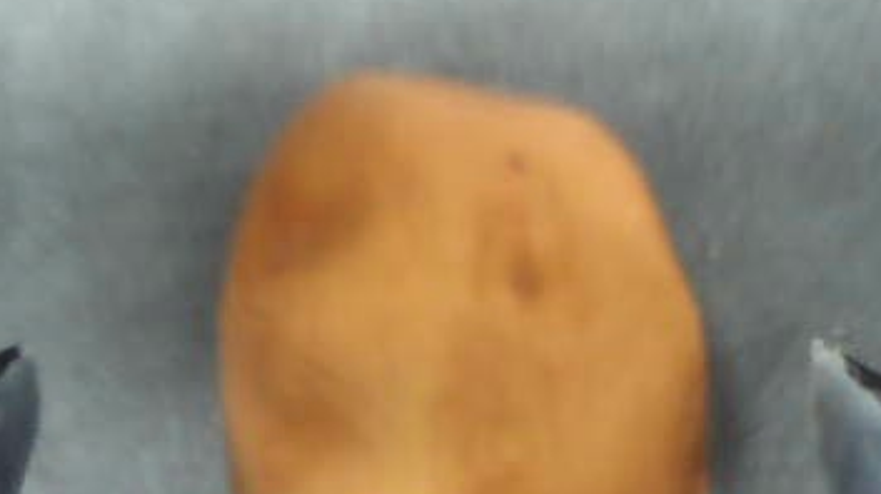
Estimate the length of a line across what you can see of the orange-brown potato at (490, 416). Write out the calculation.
True span ≈ 5.8 cm
Endpoints: (223, 416), (710, 416)
Span in pixels = 710 − 223 = 487 px
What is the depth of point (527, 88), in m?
0.20
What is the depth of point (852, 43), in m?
0.20
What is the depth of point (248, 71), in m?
0.20
